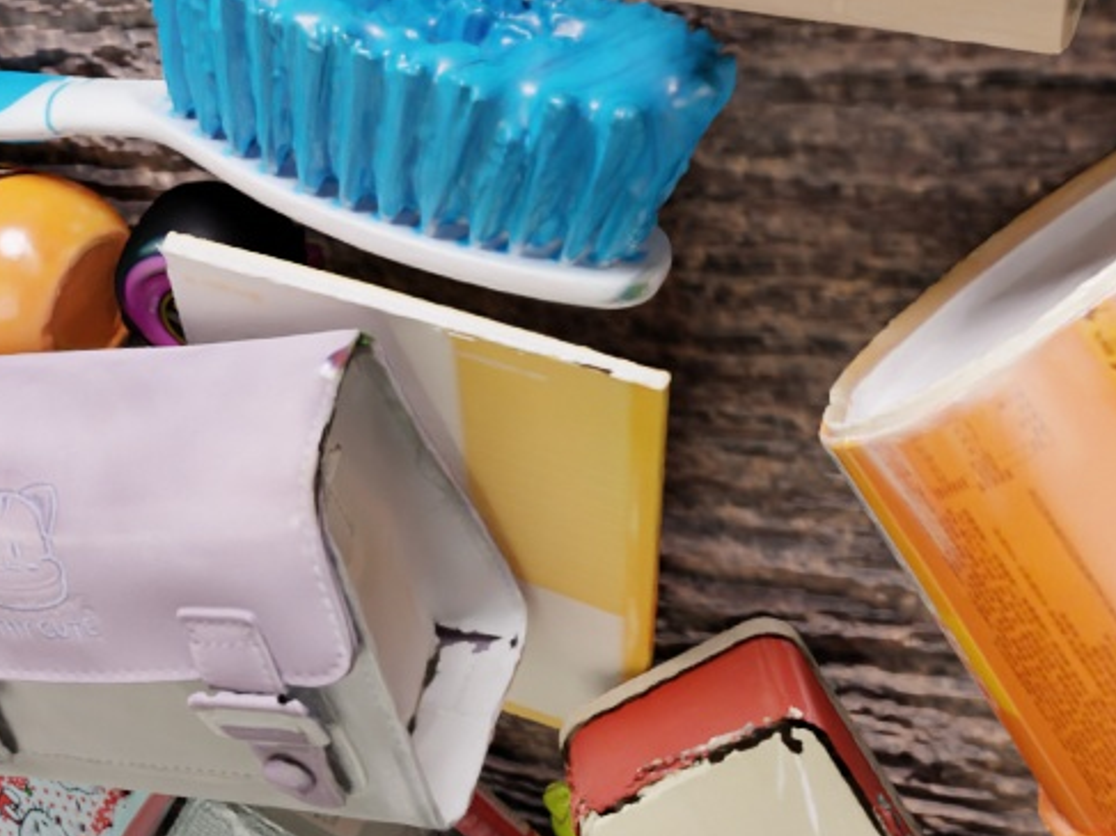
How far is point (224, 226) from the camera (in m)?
0.61
